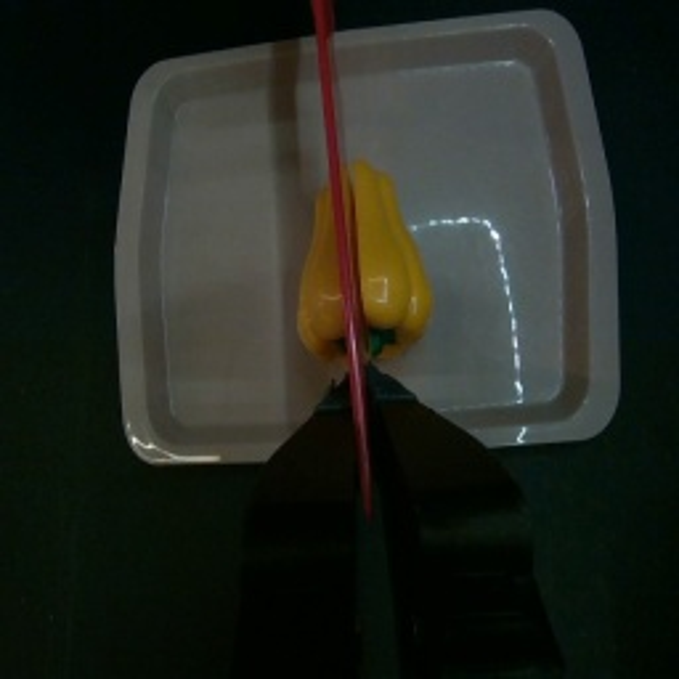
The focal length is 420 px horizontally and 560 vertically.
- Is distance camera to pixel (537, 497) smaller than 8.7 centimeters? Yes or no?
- no
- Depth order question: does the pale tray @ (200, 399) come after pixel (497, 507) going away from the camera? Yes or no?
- yes
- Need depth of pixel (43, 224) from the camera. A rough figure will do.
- Roughly 23 centimeters from the viewpoint.
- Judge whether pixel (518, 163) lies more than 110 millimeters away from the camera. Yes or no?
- yes
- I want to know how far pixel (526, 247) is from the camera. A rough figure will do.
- Depth: 20 centimeters.
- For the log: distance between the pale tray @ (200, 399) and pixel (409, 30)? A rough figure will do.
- Approximately 17 centimeters.
